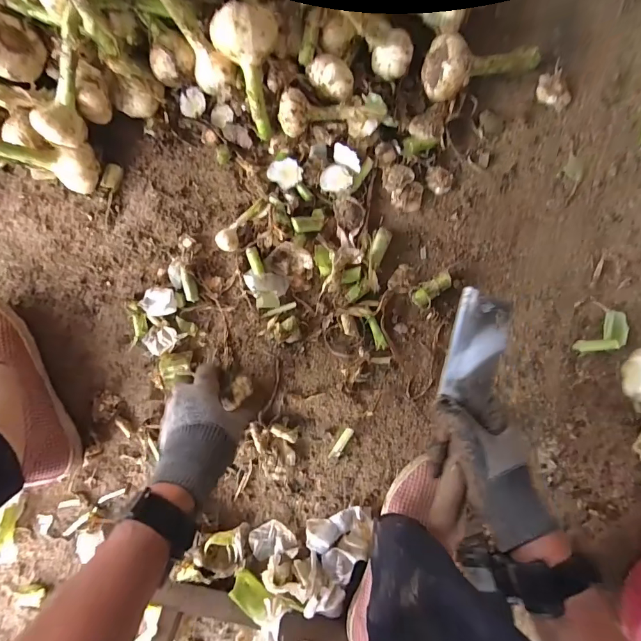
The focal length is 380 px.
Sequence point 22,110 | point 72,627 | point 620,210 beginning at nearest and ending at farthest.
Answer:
1. point 72,627
2. point 22,110
3. point 620,210

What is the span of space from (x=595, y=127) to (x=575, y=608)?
0.485 meters

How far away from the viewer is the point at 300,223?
439 millimetres

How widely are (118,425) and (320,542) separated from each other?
0.288 m

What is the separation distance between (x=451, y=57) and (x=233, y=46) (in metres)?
0.223

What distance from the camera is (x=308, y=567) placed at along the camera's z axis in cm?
46.2

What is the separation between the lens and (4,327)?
444mm

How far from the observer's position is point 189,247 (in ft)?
1.527

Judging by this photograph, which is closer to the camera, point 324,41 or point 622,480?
point 324,41

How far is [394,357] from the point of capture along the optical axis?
18.36 inches

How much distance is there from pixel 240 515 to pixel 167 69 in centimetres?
52.2

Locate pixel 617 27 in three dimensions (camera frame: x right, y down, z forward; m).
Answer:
(0.334, -0.330, 0.425)

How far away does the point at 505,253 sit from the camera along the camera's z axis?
0.457 meters

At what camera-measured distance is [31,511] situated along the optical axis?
49.6 cm

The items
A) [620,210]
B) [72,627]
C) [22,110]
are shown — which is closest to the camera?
[72,627]

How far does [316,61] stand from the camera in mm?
406

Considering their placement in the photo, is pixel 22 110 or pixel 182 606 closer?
pixel 22 110

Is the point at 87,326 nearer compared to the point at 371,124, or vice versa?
the point at 371,124

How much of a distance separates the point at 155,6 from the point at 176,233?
0.744ft

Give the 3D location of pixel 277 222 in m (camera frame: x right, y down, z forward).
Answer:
(-0.050, -0.116, 0.448)

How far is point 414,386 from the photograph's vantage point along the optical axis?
0.468m

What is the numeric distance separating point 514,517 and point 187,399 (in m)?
0.318

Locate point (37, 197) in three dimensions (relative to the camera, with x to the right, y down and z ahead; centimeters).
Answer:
(-35.4, -15.4, 47.8)
